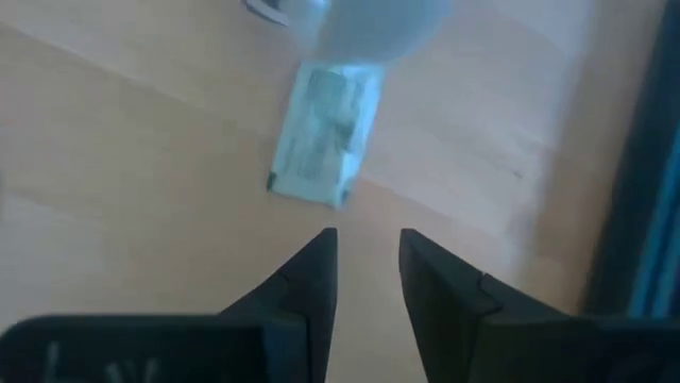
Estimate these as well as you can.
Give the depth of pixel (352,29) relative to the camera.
I'd estimate 13.2 cm.
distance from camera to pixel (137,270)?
Depth: 11.4 cm.
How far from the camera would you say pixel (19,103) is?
About 10.7 cm from the camera.
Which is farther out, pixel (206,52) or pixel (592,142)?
Probably pixel (592,142).
